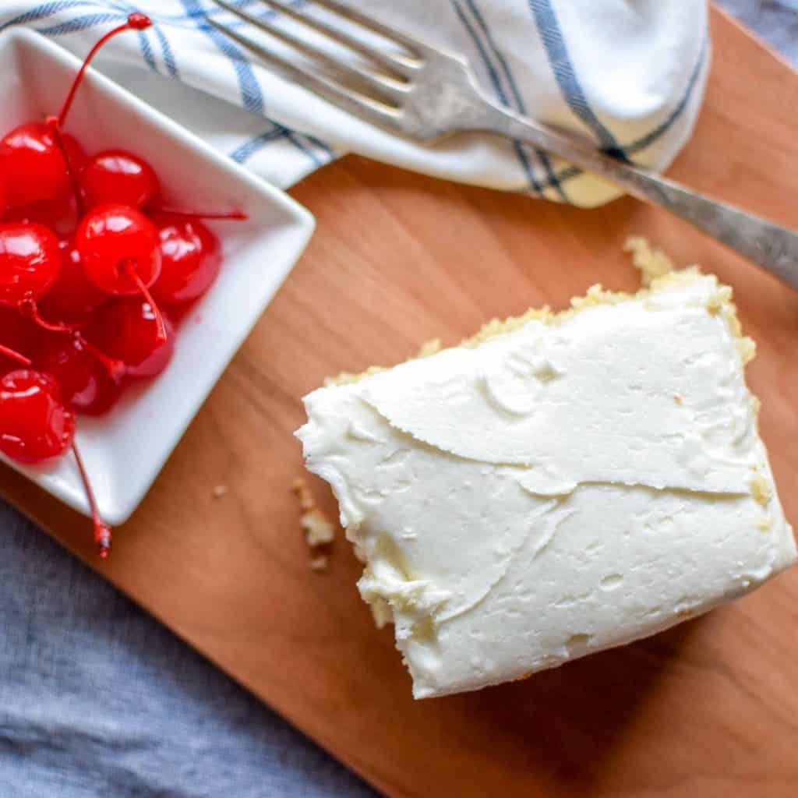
Operator: Tell me the distance from the viewpoint to the red cherry at column 185, row 259. Measure in millimeters. Leave out the unit.
Robot: 354
Operator: What is the true 3D distance from the maraschino cherry at column 121, row 254 to the red cherry at column 185, row 259, in millimeters? Leave out the unit.
Robot: 20
Operator: Give me the depth of the cherry stem at column 93, row 503. Measure in millimeters. Leave out the unit.
Robot: 354
Operator: What distance separates the cherry stem at column 93, row 503 from the spot at pixel column 400, row 493, in millimeters? Leave out the unit.
Robot: 75
Operator: Measure the straight-line distance from the spot at pixel column 465, row 677 to the spot at pixel column 182, row 598. Measure in millimeters. Leave out the unit.
Robot: 83
Operator: What distance separates the maraschino cherry at column 121, row 254 from the camera, in millimeters? Leave out the unit.
Robot: 339
Operator: Camera distance of the spot at pixel column 182, row 598, in millimeters? Leave out the unit.
Robot: 383
Operator: From where this photo was taken, how far away is the spot at pixel column 400, row 493, in millimeters? Leave out the unit.
Robot: 338
